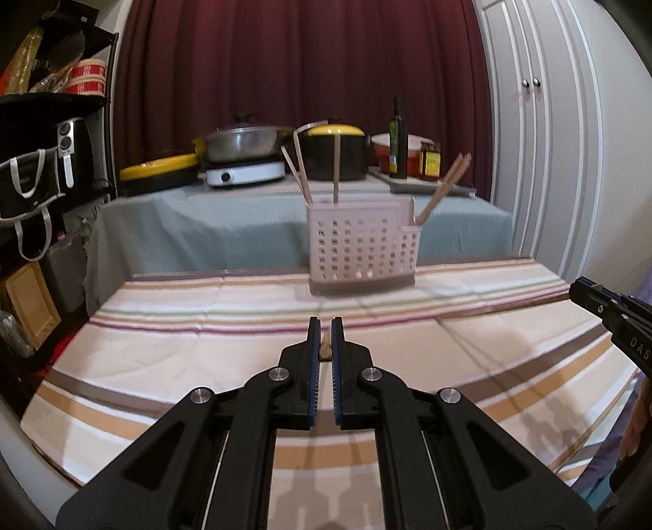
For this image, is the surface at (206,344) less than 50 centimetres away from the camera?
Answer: yep
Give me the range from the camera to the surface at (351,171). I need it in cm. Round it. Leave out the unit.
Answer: 71
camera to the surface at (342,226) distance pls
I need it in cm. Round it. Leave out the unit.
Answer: 36
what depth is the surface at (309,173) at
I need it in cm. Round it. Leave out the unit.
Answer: 74
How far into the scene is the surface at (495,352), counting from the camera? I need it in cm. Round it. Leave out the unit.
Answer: 26
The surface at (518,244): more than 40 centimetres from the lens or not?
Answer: yep
